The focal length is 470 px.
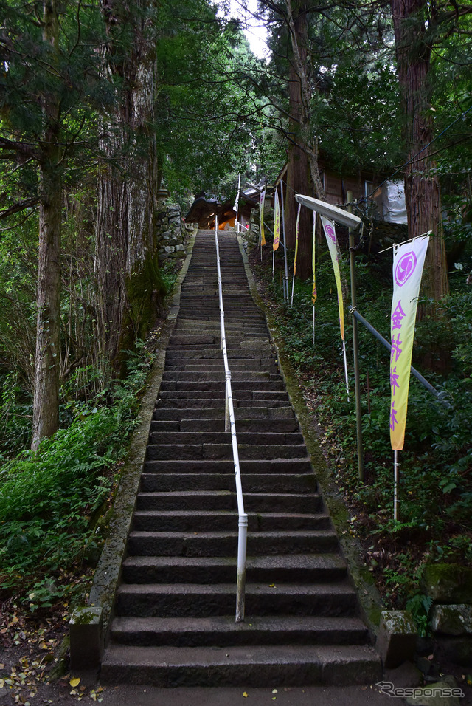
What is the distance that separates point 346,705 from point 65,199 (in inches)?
307

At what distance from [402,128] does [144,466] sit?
227 inches

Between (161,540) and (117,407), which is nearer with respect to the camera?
(161,540)

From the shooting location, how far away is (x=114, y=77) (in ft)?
18.5

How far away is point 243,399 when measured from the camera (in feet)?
20.9

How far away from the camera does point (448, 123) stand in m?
6.32

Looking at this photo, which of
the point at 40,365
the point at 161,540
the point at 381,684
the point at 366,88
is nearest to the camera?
the point at 381,684

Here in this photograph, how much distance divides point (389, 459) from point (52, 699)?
11.1ft

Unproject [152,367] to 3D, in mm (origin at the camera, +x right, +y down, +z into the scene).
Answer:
(-1271, 218, 7086)

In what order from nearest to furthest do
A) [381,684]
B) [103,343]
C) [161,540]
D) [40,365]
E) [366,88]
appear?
[381,684] → [161,540] → [40,365] → [103,343] → [366,88]

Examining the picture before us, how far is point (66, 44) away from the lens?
547 centimetres

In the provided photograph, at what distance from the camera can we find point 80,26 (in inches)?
205

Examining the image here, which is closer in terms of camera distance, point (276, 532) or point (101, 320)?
point (276, 532)

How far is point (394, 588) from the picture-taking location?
3.64 m

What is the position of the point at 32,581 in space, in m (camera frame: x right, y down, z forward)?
(-1.67, 1.87, 3.83)

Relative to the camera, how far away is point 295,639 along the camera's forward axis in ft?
11.6

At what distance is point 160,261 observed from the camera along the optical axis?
13.5 metres

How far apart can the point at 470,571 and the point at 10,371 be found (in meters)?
7.38

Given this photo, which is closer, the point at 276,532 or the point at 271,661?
the point at 271,661

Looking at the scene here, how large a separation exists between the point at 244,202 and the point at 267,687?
18.4 metres

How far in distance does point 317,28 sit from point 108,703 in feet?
50.1

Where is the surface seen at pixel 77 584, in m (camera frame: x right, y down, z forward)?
(-1.31, 1.90, 3.84)

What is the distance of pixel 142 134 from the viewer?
25.2 ft
